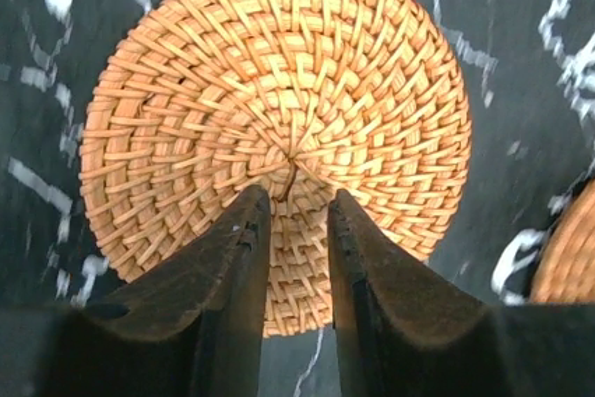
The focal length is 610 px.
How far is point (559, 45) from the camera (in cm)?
17.1
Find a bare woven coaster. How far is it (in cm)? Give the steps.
Pixel: (280, 84)
Opposite edges: (105, 70), (455, 207)
Size in pixels = sqrt((455 - 105)^2 + (207 - 70)^2) = 376 px
Real size ≈ 9.6 cm
Distance = focal length * real size / size in pixels = 610 * 9.6 / 376 = 15.6 cm
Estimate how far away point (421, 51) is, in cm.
15.3
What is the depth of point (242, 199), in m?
0.133
